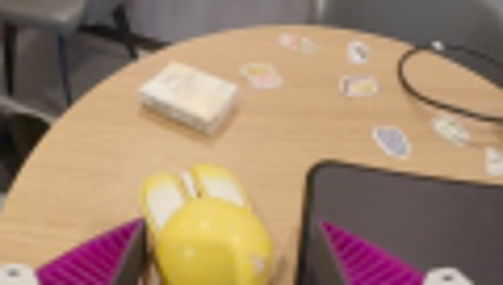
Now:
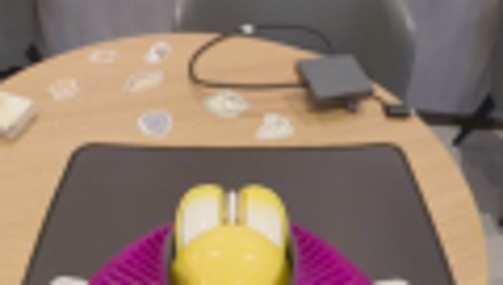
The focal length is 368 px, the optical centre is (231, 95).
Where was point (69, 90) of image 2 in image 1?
[269, 78]
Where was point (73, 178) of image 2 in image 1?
[320, 202]
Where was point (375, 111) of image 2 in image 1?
out of view
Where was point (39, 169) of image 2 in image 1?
[265, 184]
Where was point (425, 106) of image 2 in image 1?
hidden
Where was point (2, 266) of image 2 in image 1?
out of view
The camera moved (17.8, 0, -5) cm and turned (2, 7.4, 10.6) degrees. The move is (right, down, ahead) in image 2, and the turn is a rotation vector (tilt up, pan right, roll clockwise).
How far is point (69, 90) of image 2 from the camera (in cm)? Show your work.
Match in image 1: (269, 78)
Lens distortion: too large to triangulate
Estimated depth ≈ 39.8 cm
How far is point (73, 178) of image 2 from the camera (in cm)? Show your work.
Match in image 1: (320, 202)
Lens distortion: too large to triangulate
Estimated depth ≈ 28.8 cm
